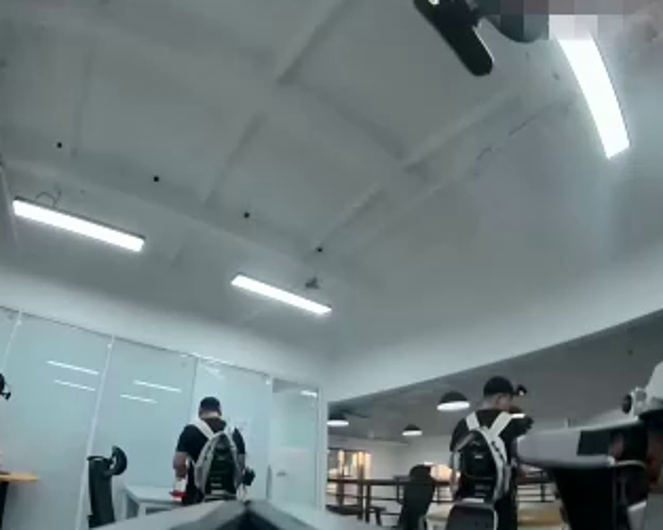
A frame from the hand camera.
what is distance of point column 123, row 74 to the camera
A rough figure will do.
about 7 ft
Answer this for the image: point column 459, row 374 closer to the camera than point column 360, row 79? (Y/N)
N
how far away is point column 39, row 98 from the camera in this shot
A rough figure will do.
about 6 ft
